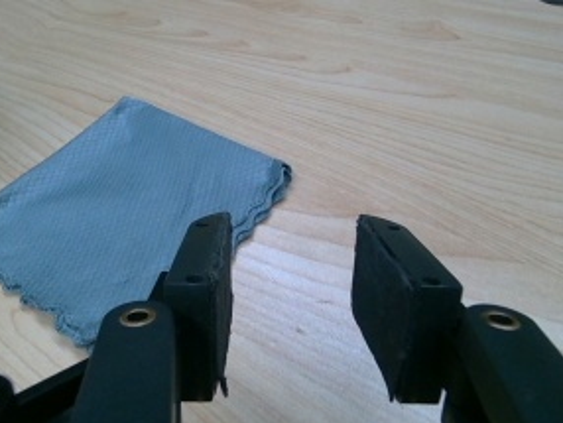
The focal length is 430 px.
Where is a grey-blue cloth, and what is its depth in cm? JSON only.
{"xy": [73, 237], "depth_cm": 20.5}
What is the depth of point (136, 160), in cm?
23.3
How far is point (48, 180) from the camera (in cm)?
23.0
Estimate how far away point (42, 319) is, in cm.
17.9
